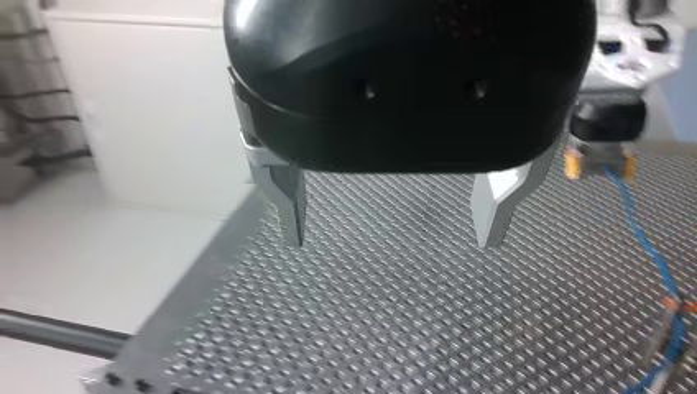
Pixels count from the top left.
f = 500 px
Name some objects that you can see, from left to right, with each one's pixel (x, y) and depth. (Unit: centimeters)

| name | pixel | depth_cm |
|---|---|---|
| black metal bar | [7, 36] | 184.2 |
| black metal bar | [35, 161] | 211.5 |
| black metal bar | [64, 335] | 54.4 |
| white cabinet | [155, 102] | 164.3 |

